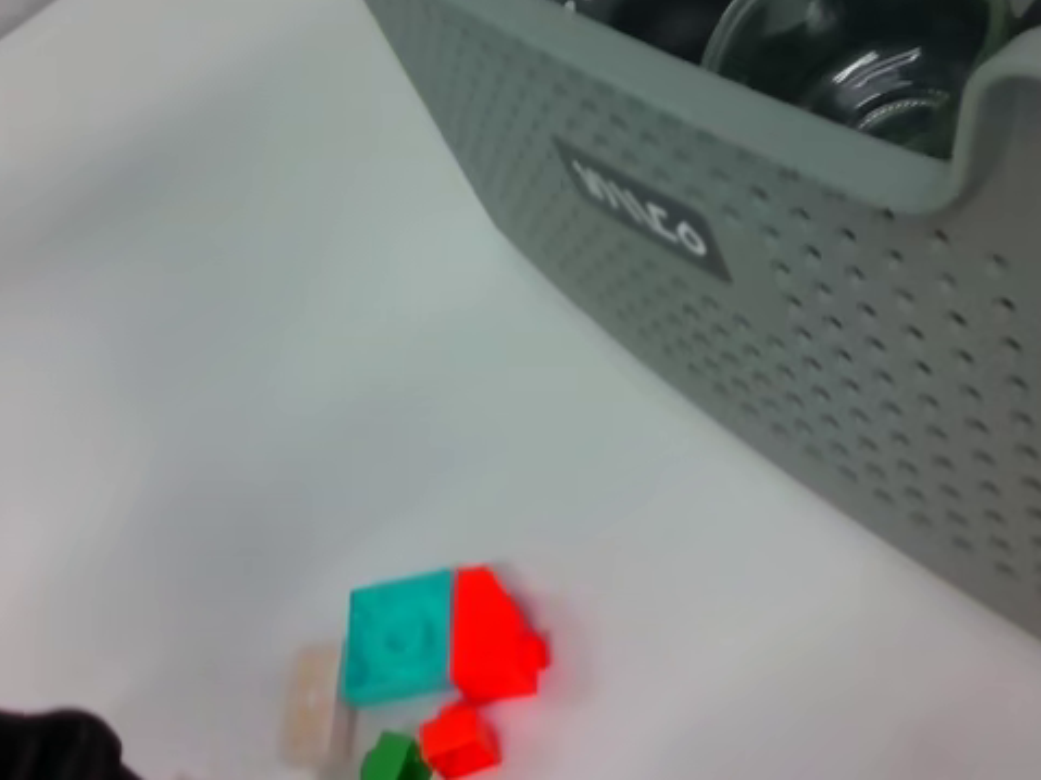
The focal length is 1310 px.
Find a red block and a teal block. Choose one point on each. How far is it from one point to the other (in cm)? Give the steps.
Red block: pixel (496, 650), depth ≈ 33.3 cm
Teal block: pixel (400, 618), depth ≈ 35.6 cm
Gap in the image plane ≈ 2.5 cm
Depth gap = 35.6 - 33.3 = 2.3 cm
Distance = sqrt(gap in the image plane^2 + depth gap^2) = sqrt(2.5^2 + 2.3^2) = 3.4 cm
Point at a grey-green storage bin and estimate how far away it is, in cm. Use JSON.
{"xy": [907, 324], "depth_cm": 23.0}
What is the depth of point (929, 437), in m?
0.254
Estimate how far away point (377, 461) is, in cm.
41.0
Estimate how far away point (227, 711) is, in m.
0.372
